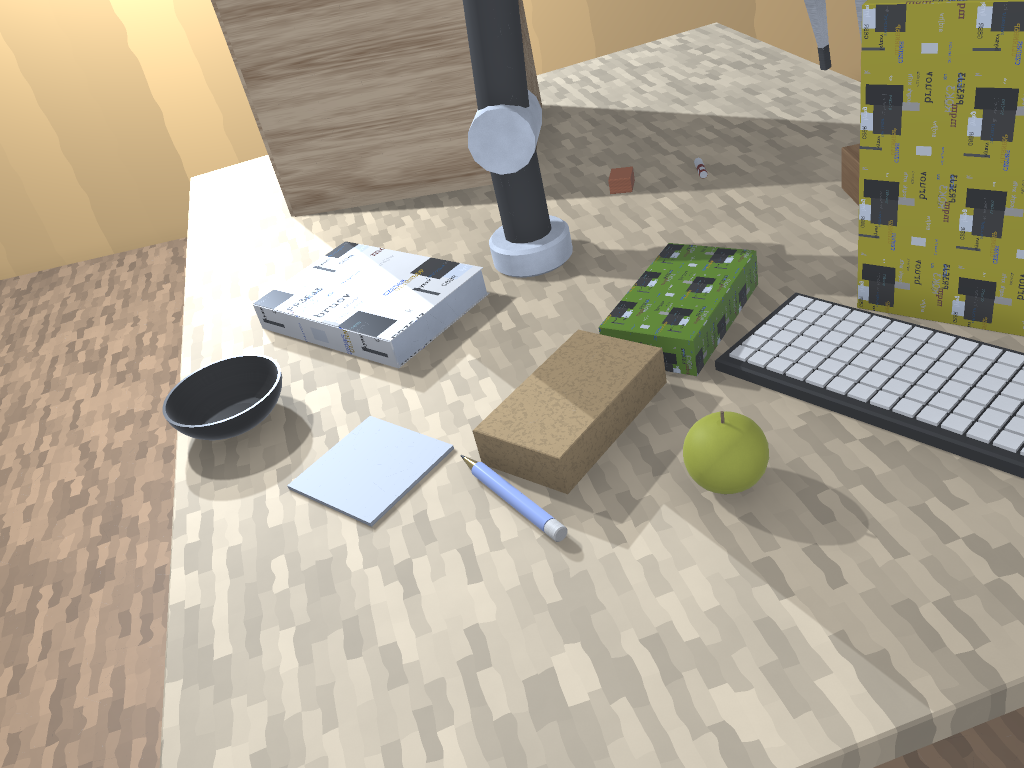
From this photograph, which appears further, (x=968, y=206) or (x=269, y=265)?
(x=269, y=265)

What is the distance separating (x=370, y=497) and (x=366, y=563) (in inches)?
2.87

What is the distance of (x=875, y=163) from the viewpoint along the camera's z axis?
0.77 m

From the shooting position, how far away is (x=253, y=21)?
117.2 cm

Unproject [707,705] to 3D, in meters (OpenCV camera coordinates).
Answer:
(0.119, 0.196, 0.558)

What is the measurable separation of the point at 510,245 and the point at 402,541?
1.398 feet

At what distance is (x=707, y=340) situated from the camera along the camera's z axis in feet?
2.74

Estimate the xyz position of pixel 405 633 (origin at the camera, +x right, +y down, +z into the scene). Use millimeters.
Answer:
(-76, 178, 653)

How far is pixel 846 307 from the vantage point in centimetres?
84.3

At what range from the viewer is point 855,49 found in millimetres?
3155

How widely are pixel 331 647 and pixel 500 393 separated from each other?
302 mm

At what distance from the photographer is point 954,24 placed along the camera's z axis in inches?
26.59

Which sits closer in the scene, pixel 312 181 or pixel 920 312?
pixel 920 312

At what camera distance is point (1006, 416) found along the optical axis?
2.240 ft

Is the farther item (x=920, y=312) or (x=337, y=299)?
(x=337, y=299)

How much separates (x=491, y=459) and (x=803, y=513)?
0.836ft

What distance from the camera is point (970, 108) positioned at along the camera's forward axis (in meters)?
0.70
